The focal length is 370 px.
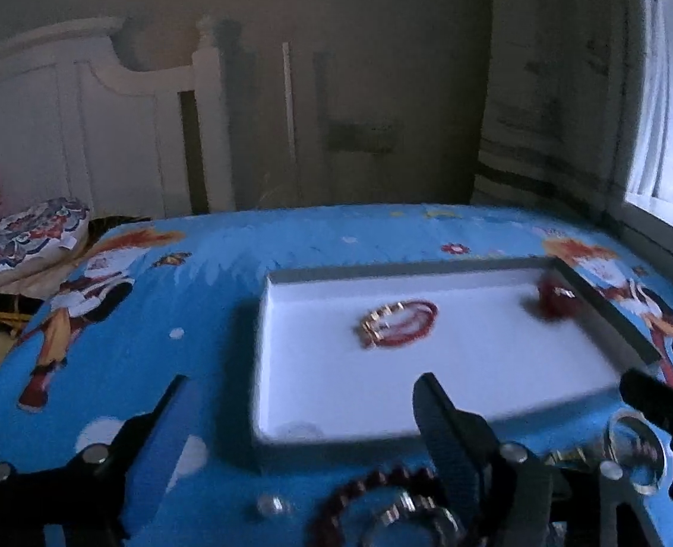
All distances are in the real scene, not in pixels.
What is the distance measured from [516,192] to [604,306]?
52.5 cm

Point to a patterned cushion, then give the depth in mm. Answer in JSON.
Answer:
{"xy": [27, 242], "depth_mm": 541}

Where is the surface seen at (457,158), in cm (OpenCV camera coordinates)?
(35.9, -33.6, 100.0)

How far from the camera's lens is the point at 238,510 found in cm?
15.0

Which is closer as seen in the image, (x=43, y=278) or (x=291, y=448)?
(x=291, y=448)

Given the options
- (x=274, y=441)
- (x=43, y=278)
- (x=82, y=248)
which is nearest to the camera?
(x=274, y=441)

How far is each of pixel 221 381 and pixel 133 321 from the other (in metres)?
0.124

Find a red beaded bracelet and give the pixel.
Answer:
(553, 295)

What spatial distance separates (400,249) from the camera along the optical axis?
0.423 m

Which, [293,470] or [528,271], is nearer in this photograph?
[293,470]

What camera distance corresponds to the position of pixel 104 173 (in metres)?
0.875

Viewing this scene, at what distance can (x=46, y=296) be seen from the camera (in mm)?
519

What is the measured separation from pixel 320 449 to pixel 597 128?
69.8 cm

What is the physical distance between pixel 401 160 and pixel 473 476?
100.6 cm

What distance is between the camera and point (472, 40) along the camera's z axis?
2.754 ft

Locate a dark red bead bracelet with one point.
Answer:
(348, 538)

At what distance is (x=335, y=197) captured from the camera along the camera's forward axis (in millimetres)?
1021

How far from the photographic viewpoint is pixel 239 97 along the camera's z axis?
2.852 feet

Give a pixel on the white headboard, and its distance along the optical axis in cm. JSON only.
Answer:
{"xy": [69, 123], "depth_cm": 78.5}

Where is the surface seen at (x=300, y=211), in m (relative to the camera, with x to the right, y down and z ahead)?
(-0.053, -0.092, 0.535)

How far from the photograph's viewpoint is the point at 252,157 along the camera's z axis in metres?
0.943

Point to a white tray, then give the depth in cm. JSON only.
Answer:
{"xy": [306, 360], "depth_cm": 25.0}

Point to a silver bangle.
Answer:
(410,538)
